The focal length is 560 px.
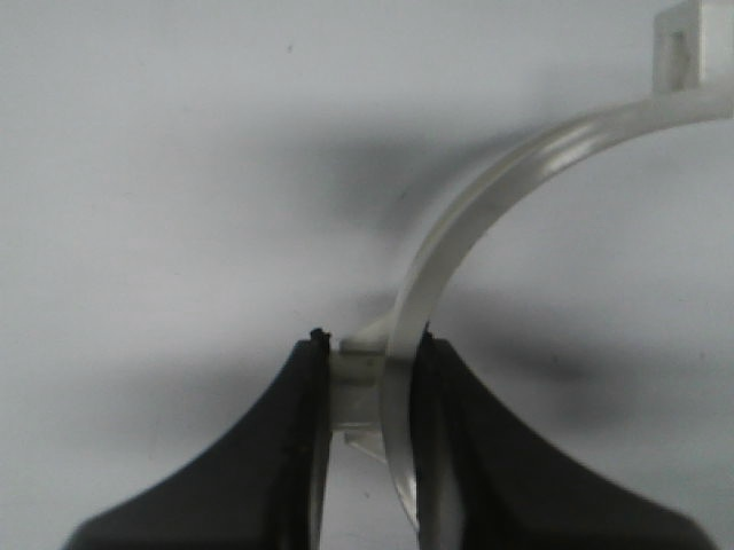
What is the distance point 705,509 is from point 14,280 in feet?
0.732

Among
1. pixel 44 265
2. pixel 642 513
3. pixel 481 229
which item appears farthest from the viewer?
pixel 44 265

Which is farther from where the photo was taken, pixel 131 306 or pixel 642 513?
pixel 131 306

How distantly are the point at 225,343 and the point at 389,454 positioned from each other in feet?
0.208

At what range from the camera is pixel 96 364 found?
16.3cm

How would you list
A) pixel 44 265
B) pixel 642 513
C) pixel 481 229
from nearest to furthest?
1. pixel 642 513
2. pixel 481 229
3. pixel 44 265

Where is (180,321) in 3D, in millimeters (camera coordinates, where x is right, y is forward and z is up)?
(-54, 164, -21)

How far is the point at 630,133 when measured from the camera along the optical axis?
0.372ft

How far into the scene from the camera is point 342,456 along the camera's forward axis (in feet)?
0.561

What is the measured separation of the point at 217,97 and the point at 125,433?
10.1 centimetres

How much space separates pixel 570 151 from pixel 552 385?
3.45 inches

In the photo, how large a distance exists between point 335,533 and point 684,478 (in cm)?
11.2

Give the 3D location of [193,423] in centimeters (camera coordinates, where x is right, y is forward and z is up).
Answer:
(-5.2, 16.7, -5.1)

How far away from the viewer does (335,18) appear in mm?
161

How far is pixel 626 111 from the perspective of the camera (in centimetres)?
11.3

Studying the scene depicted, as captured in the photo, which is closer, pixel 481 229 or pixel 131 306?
pixel 481 229

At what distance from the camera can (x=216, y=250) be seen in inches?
6.42

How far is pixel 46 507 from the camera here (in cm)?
16.5

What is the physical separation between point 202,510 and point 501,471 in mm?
36

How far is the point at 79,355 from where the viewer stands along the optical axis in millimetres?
163

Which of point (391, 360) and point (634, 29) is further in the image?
point (634, 29)

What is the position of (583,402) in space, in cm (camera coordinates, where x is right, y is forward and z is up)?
(6.7, 17.6, -4.8)

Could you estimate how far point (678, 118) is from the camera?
11.1 centimetres
